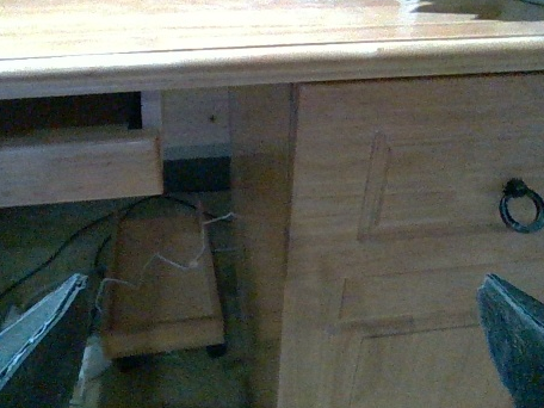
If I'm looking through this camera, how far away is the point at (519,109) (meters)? The depth is 0.381 meters.
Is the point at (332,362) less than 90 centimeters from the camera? Yes
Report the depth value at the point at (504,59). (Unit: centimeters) That's 34.6 centimeters.
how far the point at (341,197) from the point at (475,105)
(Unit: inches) Close to 4.9 inches.
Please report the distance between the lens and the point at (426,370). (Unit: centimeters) It's 58.2 centimeters away.
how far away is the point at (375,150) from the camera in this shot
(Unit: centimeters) Estimated at 38.0 centimeters.
